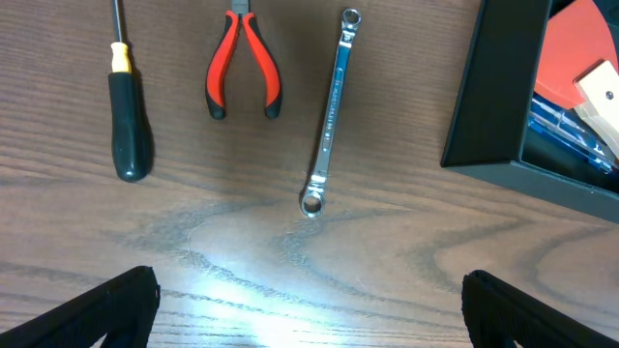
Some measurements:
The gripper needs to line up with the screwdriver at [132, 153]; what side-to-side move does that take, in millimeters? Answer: Just about 121 mm left.
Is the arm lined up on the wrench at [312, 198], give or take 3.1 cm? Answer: nope
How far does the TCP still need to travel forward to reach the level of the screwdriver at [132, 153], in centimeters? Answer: Something like 12.5 cm.
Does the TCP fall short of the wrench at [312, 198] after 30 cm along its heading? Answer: nope
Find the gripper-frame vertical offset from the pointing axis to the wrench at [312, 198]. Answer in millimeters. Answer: Go 52 mm down.
